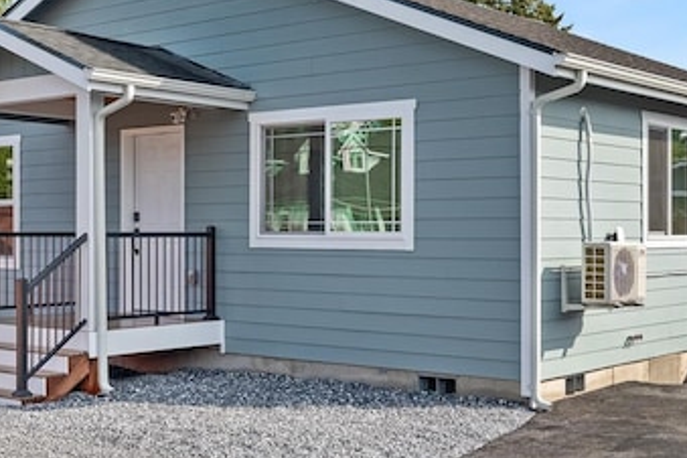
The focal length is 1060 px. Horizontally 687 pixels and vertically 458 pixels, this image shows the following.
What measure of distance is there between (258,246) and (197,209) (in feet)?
2.81

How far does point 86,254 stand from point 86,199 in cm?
47

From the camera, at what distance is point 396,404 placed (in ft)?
28.2

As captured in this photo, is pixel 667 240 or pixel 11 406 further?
pixel 667 240

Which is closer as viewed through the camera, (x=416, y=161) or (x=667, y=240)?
(x=416, y=161)

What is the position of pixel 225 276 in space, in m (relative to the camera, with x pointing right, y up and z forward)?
(-1.14, -0.46, 10.19)

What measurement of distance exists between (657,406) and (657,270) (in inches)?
84.4

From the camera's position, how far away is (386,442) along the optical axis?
721 centimetres

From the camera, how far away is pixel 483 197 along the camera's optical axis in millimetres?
8735

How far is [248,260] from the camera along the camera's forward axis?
10.0 metres

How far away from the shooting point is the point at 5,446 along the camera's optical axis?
684cm

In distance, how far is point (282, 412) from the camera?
8.22 meters

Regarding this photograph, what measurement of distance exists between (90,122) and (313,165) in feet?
6.87

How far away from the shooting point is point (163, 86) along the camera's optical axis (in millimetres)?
9148

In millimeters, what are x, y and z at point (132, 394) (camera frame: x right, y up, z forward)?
(-1801, -1416, 8931)

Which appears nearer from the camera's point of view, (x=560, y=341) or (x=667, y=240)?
(x=560, y=341)

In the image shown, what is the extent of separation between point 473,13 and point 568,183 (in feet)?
9.70

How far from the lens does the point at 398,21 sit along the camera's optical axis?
900cm

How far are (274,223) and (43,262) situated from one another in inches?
125

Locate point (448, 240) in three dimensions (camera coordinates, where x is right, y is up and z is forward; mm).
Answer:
(859, -92, 8894)

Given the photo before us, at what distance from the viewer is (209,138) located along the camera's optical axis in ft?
33.8
